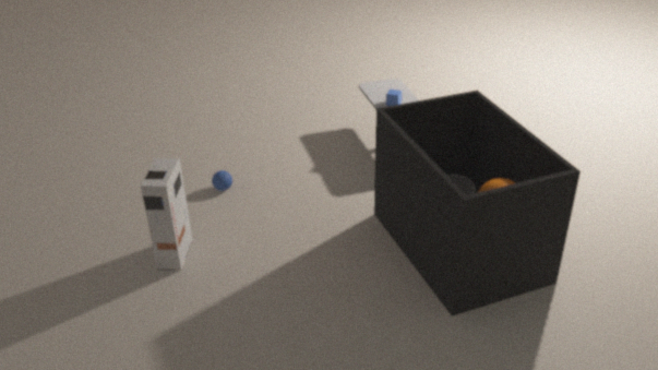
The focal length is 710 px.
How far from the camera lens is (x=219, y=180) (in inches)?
54.25

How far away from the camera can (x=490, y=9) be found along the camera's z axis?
7.453ft

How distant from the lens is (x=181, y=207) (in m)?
1.200

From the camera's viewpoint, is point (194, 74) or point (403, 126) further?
point (194, 74)

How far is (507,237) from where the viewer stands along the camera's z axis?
41.17 inches

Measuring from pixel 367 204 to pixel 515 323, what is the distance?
1.297 feet

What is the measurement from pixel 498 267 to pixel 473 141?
0.310m

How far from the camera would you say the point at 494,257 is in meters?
1.057

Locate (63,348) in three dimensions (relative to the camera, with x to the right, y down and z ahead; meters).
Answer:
(-0.382, 0.238, 1.061)

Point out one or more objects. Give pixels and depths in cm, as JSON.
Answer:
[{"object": "ball", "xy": [222, 180], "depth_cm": 137.8}, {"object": "box", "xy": [167, 213], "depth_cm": 114.0}]

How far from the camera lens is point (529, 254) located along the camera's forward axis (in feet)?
3.562

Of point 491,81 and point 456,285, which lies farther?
point 491,81

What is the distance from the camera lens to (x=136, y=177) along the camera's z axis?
4.759 feet

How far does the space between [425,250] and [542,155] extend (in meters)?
0.241

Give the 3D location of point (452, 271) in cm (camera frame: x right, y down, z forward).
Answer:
(18.6, 13.0, 105.6)

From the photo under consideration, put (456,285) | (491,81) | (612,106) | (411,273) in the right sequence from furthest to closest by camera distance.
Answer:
(491,81) > (612,106) > (411,273) > (456,285)

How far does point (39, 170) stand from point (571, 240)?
1.043m

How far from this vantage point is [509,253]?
3.497 ft
